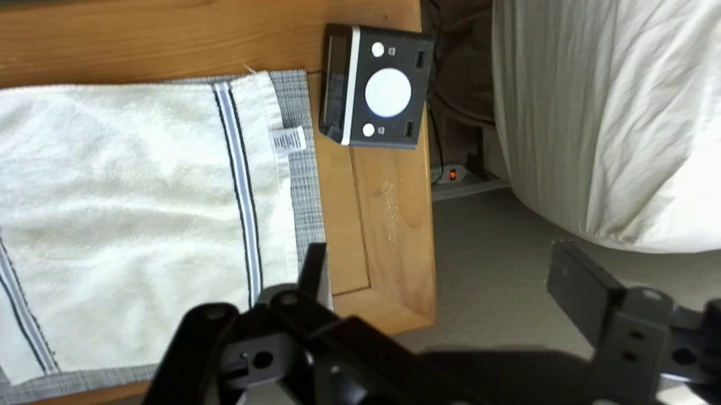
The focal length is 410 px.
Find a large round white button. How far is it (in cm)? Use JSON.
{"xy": [387, 93], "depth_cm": 34.2}
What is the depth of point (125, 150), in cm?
38.1
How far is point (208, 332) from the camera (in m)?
0.100
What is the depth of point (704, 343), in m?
0.111
